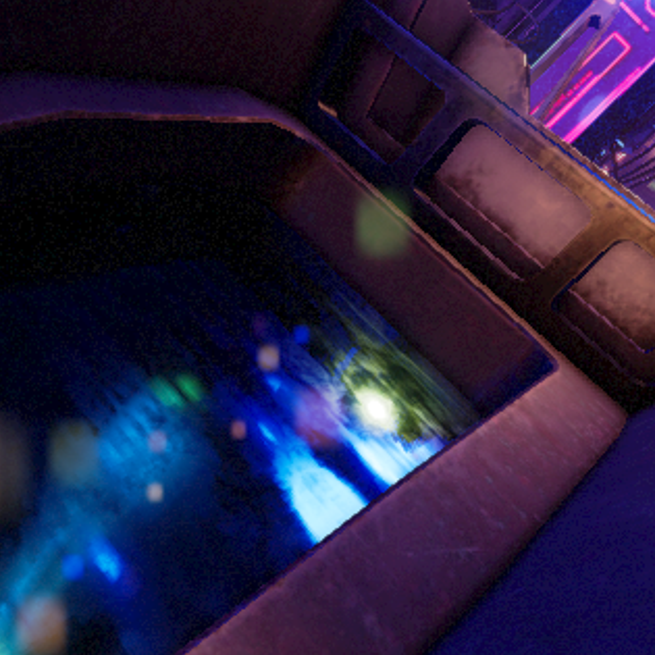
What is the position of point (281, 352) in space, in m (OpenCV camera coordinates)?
(-0.11, 0.06, 1.54)

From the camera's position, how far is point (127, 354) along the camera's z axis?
130cm

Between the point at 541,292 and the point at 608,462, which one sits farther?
the point at 541,292

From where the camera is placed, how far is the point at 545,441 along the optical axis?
1.45 metres

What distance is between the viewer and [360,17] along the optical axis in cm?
233

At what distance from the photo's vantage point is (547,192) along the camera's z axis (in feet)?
9.27

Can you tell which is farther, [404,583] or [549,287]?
[549,287]

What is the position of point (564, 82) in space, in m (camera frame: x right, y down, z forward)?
(1.72, -1.80, 5.89)

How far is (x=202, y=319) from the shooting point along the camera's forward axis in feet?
4.82

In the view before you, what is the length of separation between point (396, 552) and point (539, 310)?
48.2 inches

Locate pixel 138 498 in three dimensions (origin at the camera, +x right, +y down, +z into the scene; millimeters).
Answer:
(-328, 296, 1089)

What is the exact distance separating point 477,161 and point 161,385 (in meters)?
1.99

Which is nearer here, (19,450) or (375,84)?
(19,450)

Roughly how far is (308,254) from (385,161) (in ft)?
1.99

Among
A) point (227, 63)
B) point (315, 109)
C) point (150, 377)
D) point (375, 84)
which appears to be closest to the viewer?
point (150, 377)

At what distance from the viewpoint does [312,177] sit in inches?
86.6

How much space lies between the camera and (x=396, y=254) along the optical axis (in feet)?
6.88

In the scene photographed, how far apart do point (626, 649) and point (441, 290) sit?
1.42m

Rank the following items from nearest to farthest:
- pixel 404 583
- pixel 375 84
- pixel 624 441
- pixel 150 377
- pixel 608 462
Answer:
pixel 404 583, pixel 150 377, pixel 608 462, pixel 624 441, pixel 375 84

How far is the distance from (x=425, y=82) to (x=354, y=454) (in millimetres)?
1914

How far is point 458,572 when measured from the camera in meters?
1.03

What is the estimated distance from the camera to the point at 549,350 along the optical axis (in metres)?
1.96

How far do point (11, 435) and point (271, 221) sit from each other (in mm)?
1231
